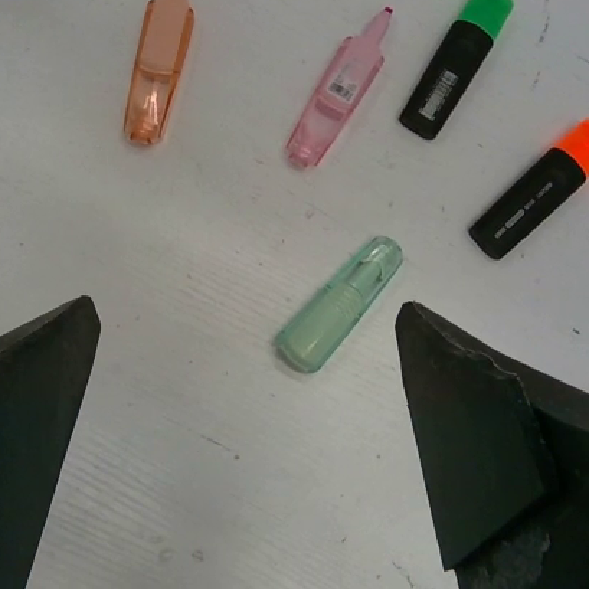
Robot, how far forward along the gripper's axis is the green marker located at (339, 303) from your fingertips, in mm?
Around 82 mm to go.

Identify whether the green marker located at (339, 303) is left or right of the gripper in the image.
Right, I think.

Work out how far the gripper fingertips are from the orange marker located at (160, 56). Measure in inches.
8.1 in.

